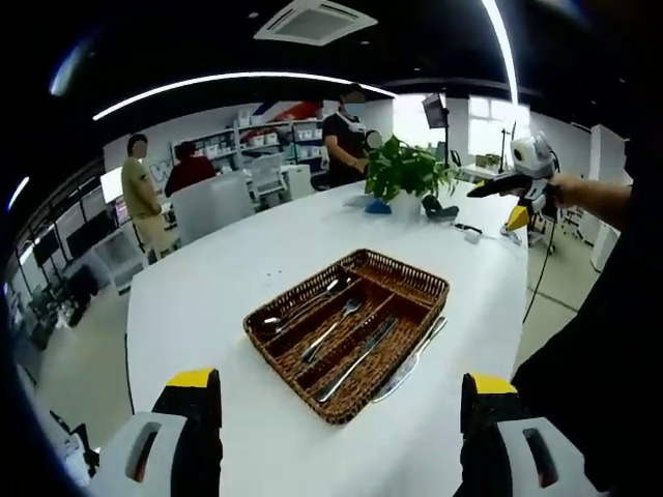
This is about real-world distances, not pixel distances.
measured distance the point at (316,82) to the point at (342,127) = 433 centimetres
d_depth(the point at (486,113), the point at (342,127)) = 198 centimetres
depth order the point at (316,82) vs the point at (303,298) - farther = the point at (316,82)
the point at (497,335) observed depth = 35 centimetres
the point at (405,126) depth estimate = 472 centimetres
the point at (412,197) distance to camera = 81 centimetres
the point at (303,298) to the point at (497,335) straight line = 42 centimetres
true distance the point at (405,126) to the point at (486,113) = 221 centimetres
